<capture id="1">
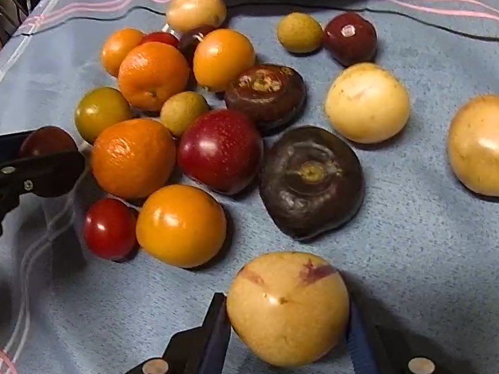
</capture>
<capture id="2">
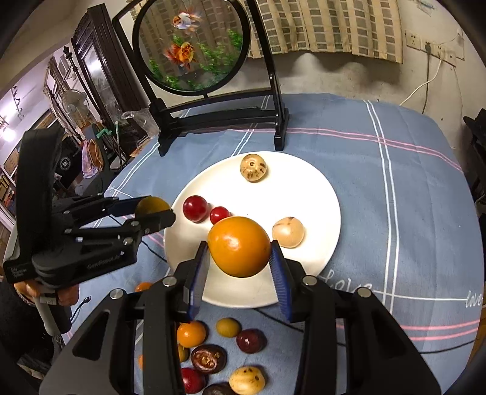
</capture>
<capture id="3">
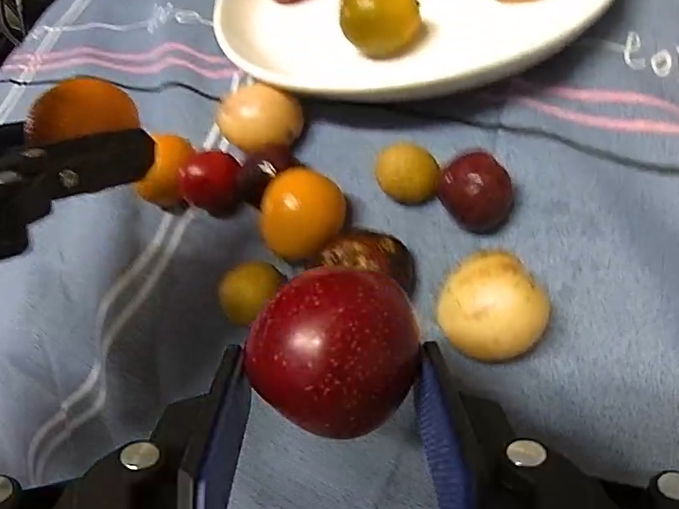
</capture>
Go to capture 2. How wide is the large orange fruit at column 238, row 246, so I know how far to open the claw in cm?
3.5 cm

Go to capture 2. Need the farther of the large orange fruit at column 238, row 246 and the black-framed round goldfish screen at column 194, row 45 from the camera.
the black-framed round goldfish screen

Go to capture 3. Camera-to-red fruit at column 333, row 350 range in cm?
9.9 cm

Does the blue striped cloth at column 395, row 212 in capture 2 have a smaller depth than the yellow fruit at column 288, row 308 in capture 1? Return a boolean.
false

